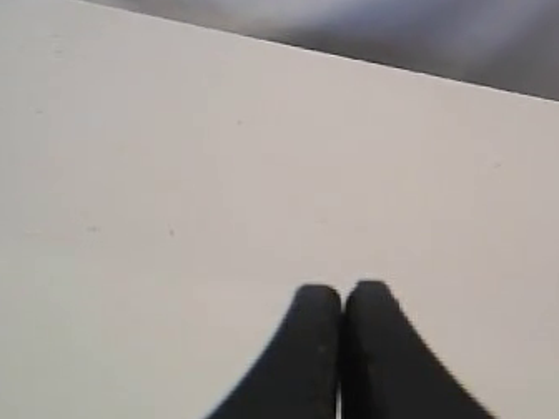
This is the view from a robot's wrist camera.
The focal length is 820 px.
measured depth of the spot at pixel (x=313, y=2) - 83.5 centimeters
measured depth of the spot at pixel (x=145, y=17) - 71.1 centimeters
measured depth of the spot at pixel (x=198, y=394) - 38.2 centimeters
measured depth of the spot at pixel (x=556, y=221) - 53.1 centimeters
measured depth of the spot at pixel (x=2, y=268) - 43.5 centimeters
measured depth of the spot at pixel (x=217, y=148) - 55.2 centimeters
